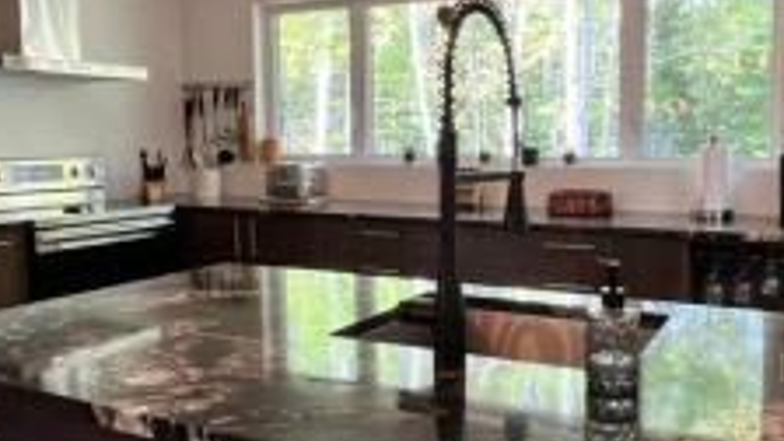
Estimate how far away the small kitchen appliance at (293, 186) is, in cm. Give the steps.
Opposite edges: (265, 183), (328, 183)
Real span ~ 36.2 cm
Span in pixels = 328 - 265 = 63 px
Focal length ~ 800 px
Depth = focal length * real span / span in pixels = 800 * 36.2 / 63 = 459.7 cm
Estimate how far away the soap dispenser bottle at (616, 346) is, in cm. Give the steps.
Opposite edges: (613, 261), (612, 429)
Real span ~ 22.2 cm
Span in pixels = sqrt((613 - 612)**2 + (429 - 261)**2) = 168 px
Depth = focal length * real span / span in pixels = 800 * 22.2 / 168 = 105.7 cm
